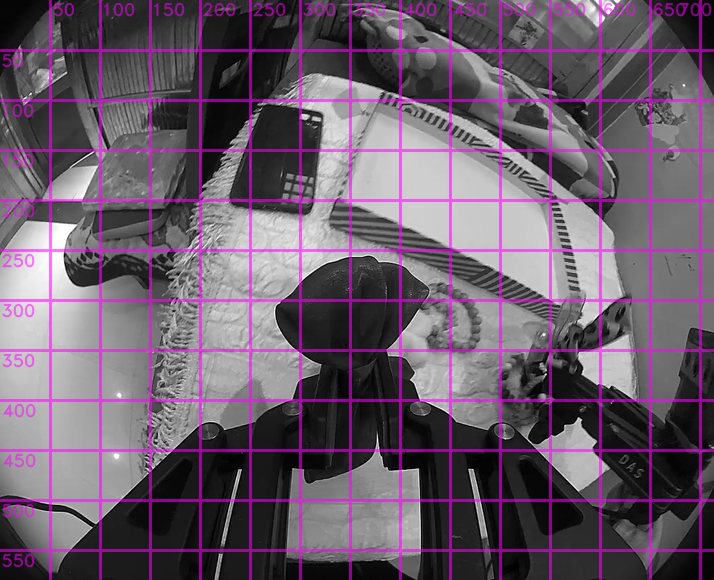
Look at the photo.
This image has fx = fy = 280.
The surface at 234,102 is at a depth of 397 millimetres.
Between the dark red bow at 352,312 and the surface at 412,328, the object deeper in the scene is the surface at 412,328.
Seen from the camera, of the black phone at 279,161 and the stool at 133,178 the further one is the stool.
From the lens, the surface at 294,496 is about 152 millimetres away.
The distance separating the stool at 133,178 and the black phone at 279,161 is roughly 515 millimetres.
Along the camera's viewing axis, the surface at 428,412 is 75 millimetres out.
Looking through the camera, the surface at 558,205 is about 338 millimetres away.
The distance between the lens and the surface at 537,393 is 219 millimetres.
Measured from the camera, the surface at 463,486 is 48 millimetres away.
